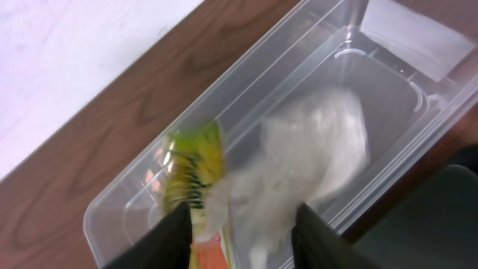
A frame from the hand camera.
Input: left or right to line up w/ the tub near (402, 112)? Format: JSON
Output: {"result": "right"}
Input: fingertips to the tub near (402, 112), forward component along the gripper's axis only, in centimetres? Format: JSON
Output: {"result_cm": 15}
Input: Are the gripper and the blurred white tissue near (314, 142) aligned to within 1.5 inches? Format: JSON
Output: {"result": false}
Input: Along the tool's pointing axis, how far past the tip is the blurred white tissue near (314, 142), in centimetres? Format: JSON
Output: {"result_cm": 12}
